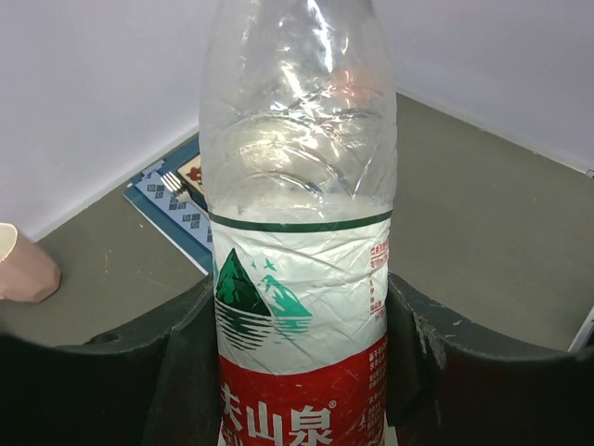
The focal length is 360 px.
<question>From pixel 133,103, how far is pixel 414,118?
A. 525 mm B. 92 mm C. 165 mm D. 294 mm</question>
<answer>A.</answer>
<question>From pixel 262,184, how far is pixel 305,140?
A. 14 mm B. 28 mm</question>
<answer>A.</answer>
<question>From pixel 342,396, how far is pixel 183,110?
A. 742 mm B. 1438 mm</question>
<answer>A.</answer>
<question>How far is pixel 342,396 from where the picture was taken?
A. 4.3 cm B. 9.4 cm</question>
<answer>B.</answer>
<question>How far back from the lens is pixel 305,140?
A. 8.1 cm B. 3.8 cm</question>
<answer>A.</answer>
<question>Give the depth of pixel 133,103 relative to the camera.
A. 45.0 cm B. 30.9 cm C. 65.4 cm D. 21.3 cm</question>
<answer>C.</answer>
